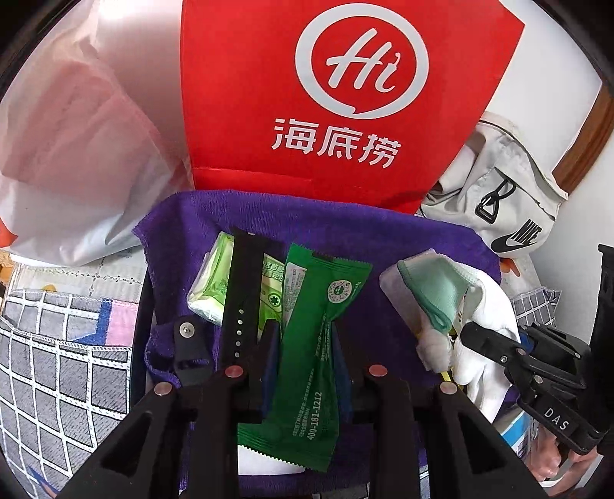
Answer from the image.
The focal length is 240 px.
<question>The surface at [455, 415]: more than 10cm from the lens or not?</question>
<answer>no</answer>
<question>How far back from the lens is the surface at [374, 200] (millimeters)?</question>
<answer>roughly 207mm</answer>
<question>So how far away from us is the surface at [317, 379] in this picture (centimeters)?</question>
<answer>roughly 10.7cm</answer>
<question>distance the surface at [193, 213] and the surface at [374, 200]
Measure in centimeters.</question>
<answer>roughly 15.9cm</answer>
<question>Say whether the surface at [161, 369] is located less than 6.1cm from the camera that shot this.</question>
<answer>no</answer>
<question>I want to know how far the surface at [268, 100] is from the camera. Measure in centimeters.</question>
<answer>roughly 12.2cm</answer>
